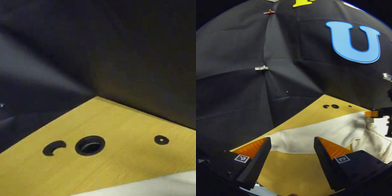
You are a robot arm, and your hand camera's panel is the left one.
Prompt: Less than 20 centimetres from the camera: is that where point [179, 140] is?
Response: no

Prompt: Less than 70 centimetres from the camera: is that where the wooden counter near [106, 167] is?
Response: yes

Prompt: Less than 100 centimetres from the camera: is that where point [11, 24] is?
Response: yes

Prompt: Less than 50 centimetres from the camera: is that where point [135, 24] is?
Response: yes

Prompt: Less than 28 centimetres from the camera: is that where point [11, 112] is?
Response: no

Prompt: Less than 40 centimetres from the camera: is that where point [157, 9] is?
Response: yes

